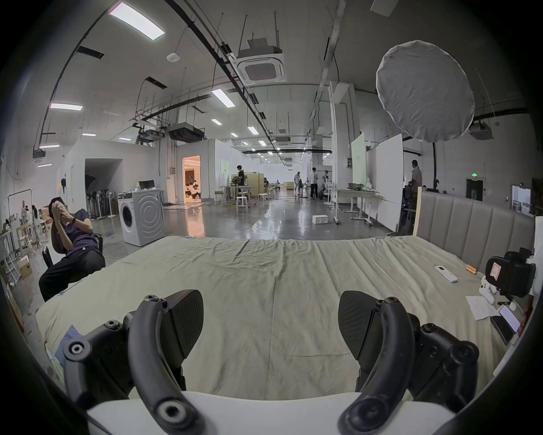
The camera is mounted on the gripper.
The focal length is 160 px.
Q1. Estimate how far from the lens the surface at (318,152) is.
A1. 6.856 m

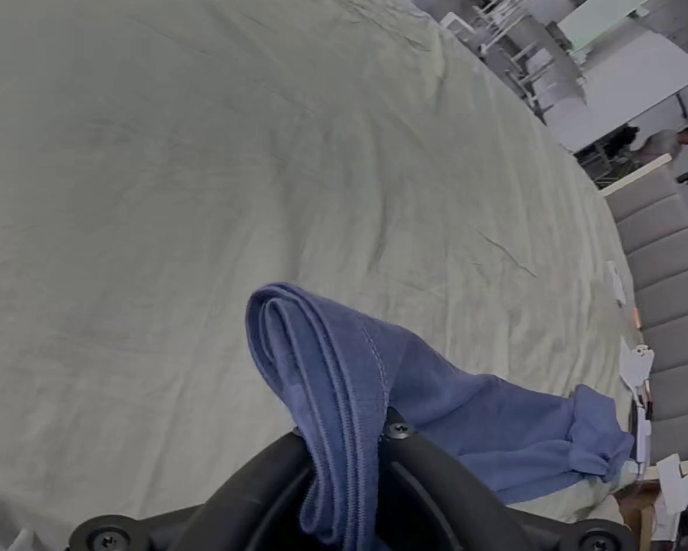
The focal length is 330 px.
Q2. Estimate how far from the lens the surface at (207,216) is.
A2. 0.226 m

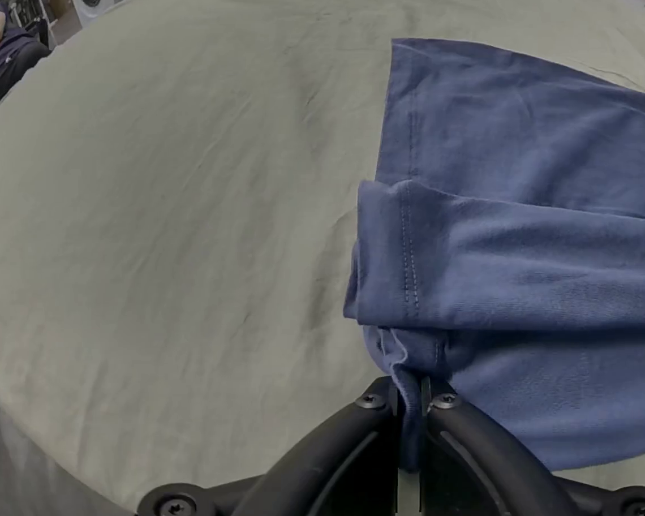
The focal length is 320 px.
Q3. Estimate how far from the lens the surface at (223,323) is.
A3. 0.131 m

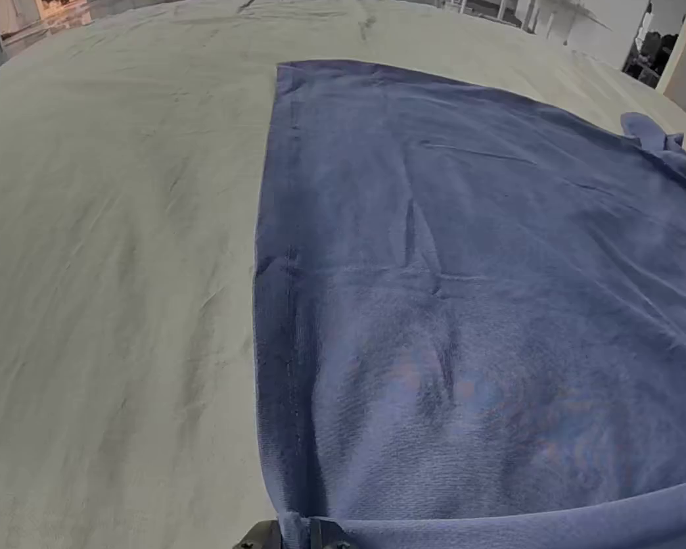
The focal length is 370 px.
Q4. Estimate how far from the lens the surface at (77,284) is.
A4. 0.166 m

